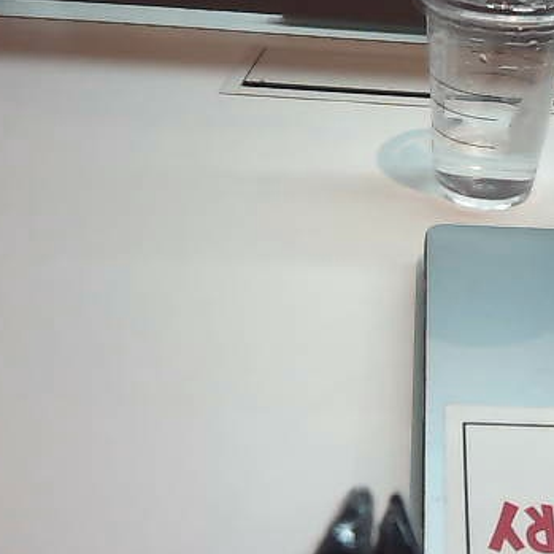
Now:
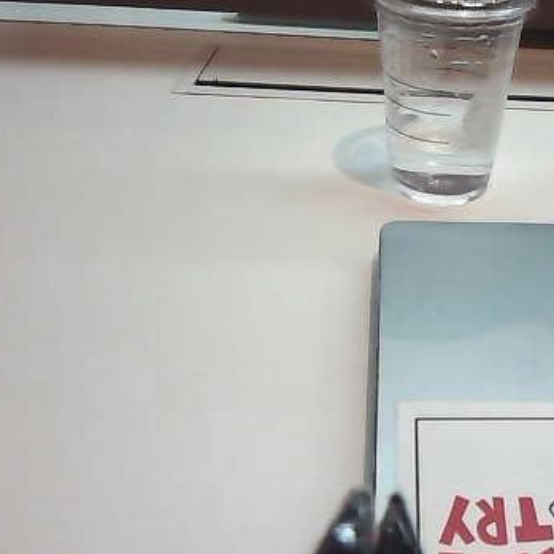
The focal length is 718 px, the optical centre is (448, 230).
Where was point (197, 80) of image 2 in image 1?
[244, 80]
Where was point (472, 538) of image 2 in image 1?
[521, 545]
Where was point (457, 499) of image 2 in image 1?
[506, 505]
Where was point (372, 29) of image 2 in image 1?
[420, 33]
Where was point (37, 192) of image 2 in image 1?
[91, 188]
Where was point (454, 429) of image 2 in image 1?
[502, 434]
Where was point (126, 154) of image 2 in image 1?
[176, 153]
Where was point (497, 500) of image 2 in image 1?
[546, 508]
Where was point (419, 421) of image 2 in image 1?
[467, 425]
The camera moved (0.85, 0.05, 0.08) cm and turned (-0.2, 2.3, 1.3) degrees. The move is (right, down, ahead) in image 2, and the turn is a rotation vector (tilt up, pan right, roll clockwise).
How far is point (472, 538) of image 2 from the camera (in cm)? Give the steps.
In image 1: (521, 545)
Lens distortion: small
Without the rotation = (521, 545) rotated by (0.2, -2.3, -1.3) degrees = (499, 540)
Shift in x = 499 − 472 = 27 px
Pixels from centre = 499 − 448 = 51 px
Depth = (focal length × move right − pixels from centre × move ahead) ÷ shift = (718 × 0.85 − 51 × 0.08) ÷ 27 = (610.3 − 4.08) ÷ 27 = 606.22 ÷ 27 = 22.5 cm
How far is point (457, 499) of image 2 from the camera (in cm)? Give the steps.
In image 1: (506, 505)
Lens distortion: small
Without the rotation = (506, 505) rotated by (0.2, -2.3, -1.3) degrees = (483, 500)
Shift in x = 483 − 457 = 26 px
Pixels from centre = 483 − 448 = 35 px
Depth = (focal length × move right − pixels from centre × move ahead) ÷ shift = (718 × 0.85 − 35 × 0.08) ÷ 26 = (610.3 − 2.8) ÷ 26 = 607.5 ÷ 26 = 23.4 cm
